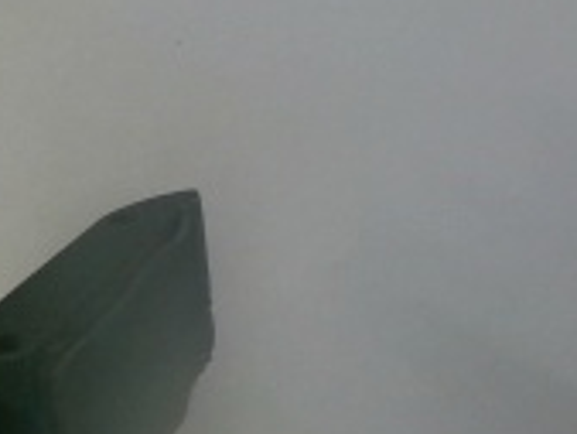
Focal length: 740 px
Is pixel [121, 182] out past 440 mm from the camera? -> Nope
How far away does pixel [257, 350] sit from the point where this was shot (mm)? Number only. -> 175
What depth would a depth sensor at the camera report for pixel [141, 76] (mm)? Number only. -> 252
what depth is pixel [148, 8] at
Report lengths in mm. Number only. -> 277
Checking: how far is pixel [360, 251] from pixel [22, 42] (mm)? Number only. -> 166
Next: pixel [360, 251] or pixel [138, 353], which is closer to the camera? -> pixel [138, 353]
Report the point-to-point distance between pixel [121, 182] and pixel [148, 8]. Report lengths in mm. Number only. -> 84
